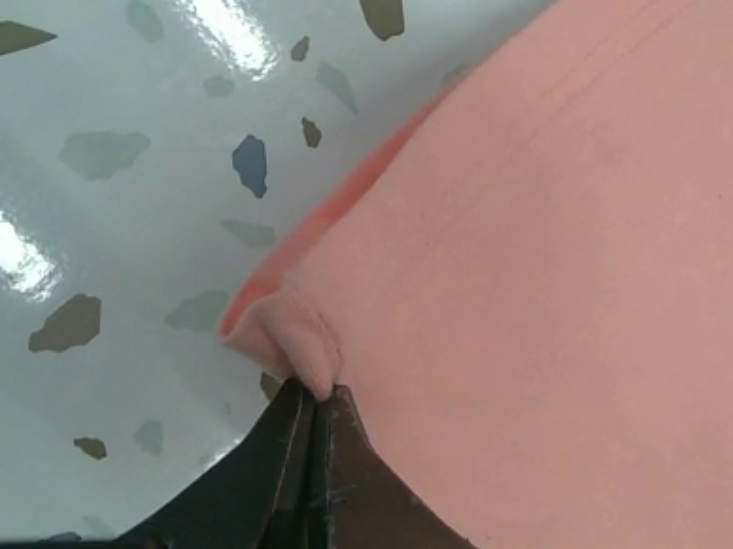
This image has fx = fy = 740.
### Estimate the true distance between the surface at (410, 221) and the surface at (16, 117). Report lengths in cm.
10.4 centimeters

### Please identify which of the surface at (533, 408) and the surface at (16, 117) is nearest the camera.
the surface at (16, 117)

### I'd like to know the distance between the surface at (238, 34) and the surface at (152, 399). Report lengths in cm.
9.8 centimeters

